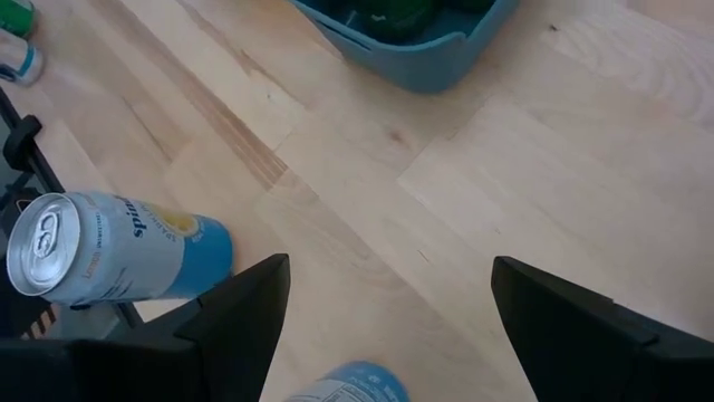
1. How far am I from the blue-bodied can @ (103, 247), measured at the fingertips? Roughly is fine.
Roughly 17 centimeters.
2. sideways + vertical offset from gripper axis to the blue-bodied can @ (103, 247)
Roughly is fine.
Left 15 centimeters, down 3 centimeters.
